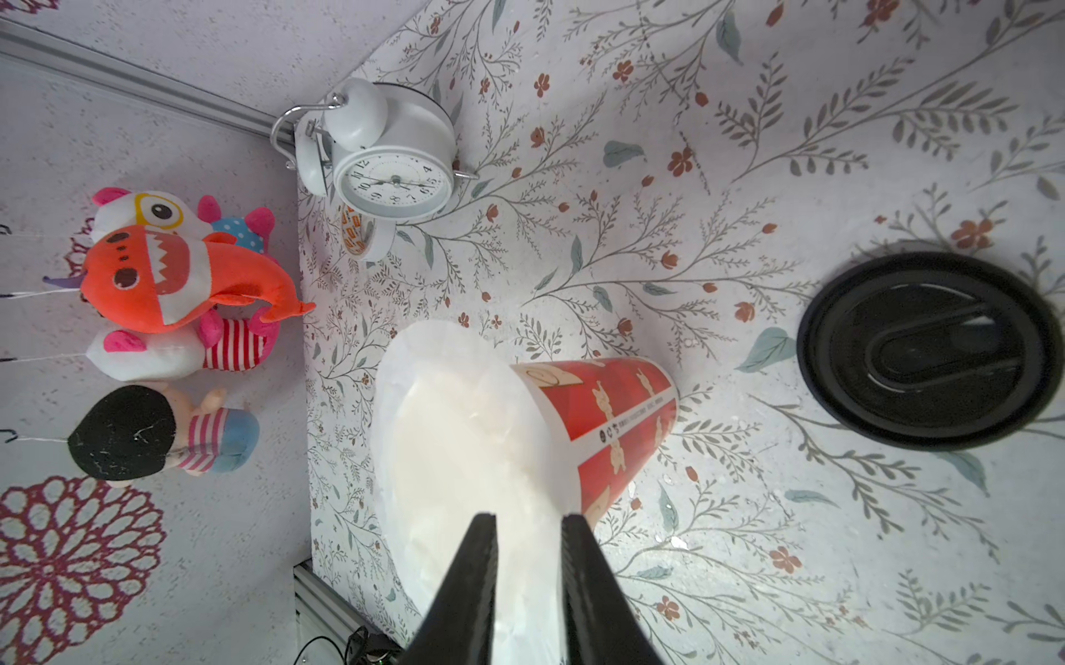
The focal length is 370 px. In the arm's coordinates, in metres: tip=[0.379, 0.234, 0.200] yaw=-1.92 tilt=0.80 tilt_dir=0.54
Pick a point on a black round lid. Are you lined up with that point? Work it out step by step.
Black round lid: at (929, 340)
Going straight down, the gripper lands at: (712, 411)
Offset right in the picture ≈ 0.096 m
Offset up in the picture ≈ 0.046 m
Picture right, in the arm's axes = (cos(yaw), sin(yaw)) = (cos(-1.92), sin(-1.92)) = (-0.342, -0.940)
Picture up, in the arm's axes = (-sin(yaw), cos(yaw)) = (0.940, -0.342)
Move = offset right · picture right + offset up · picture up = 0.096 · (-0.342, -0.940) + 0.046 · (0.940, -0.342) = (0.010, -0.106) m
Goal = tip + move = (0.379, 0.234) + (0.010, -0.106) = (0.389, 0.128) m
Distance to move = √(0.010² + (-0.106)²) = 0.106 m
Lined up (within 0.02 m)? 0.106 ≥ 0.02, so no
